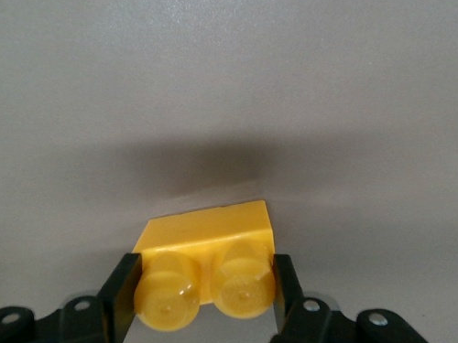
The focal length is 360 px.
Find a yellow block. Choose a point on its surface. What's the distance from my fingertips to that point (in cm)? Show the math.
Where the fingertips would meet: at (206, 271), depth ≈ 16.4 cm
Yellow block: at (211, 254), depth ≈ 15.4 cm
Ahead = object depth - fingertip depth = 15.4 - 16.4 = -1.0 cm
Right of the fingertips ≈ 0.3 cm
Down from the fingertips ≈ -1.1 cm
Distance = sqrt(ahead^2 + right^2 + down^2) = sqrt((-1.0)^2 + 0.3^2 + (-1.1)^2) = 1.5 cm
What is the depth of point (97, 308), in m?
0.111
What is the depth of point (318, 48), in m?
0.175
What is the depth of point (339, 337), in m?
0.105
